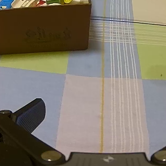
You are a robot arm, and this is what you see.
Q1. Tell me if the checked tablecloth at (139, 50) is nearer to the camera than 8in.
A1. no

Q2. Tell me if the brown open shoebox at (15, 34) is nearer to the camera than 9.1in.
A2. no

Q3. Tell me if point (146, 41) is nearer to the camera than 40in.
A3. yes

